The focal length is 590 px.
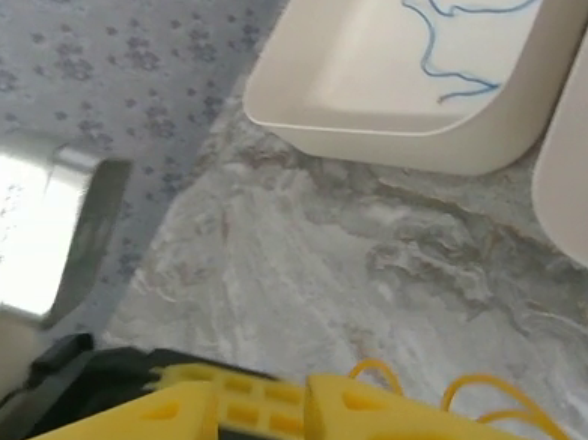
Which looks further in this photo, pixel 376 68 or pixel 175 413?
pixel 376 68

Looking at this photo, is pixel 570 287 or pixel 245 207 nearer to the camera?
pixel 570 287

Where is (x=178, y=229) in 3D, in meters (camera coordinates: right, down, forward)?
(-0.128, 0.010, 0.642)

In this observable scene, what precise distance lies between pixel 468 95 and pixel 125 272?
18.33 inches

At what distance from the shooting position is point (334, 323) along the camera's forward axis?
451 millimetres

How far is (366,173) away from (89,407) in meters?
0.374

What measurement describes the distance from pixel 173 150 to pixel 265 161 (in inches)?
7.61

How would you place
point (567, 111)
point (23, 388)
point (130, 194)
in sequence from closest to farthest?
1. point (23, 388)
2. point (567, 111)
3. point (130, 194)

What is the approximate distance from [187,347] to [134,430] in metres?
0.487

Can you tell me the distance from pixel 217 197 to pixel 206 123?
18.0cm

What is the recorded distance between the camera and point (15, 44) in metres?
0.591

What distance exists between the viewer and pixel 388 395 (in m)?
0.085

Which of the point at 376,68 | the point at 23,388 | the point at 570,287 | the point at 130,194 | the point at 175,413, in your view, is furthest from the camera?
the point at 130,194

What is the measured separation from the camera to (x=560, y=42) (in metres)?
0.384

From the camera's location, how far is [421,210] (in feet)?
1.459

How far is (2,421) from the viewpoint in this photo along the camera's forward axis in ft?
0.435

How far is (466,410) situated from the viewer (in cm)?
36.2

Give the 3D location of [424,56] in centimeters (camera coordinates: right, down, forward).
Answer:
(11.1, -14.1, 50.3)

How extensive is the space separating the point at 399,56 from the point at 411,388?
29.1 cm

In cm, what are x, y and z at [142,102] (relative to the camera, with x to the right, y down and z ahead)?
(-18.6, -14.3, 69.9)

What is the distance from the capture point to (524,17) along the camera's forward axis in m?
0.454

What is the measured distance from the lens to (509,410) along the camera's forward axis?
0.345 meters

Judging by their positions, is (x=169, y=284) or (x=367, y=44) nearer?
(x=367, y=44)
